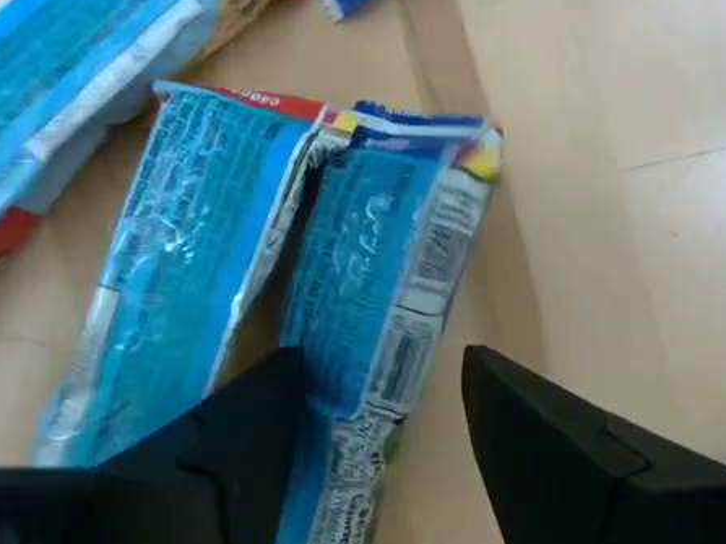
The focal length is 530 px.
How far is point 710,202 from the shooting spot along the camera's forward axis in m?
0.131

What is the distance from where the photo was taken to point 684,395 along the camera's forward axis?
0.128 m

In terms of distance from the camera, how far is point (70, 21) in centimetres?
9.8

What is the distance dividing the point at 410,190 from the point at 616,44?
7.6 centimetres

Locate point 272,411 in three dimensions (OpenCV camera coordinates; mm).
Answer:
(-14, 21, 79)

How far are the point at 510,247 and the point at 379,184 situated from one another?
0.044m

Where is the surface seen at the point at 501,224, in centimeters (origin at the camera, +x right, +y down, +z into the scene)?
(3.2, -1.1, 12.5)

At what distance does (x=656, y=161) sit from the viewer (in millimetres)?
130

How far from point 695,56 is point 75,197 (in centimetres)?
15.1

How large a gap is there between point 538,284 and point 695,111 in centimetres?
5.9

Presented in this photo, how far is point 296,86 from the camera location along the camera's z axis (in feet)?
0.397

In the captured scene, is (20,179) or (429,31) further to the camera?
(429,31)

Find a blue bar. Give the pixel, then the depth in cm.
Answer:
[390, 293], 9.4 cm

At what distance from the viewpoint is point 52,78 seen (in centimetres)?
9.7

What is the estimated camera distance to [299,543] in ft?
0.318

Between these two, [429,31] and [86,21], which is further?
[429,31]

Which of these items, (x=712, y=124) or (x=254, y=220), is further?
(x=712, y=124)

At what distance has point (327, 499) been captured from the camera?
96 millimetres
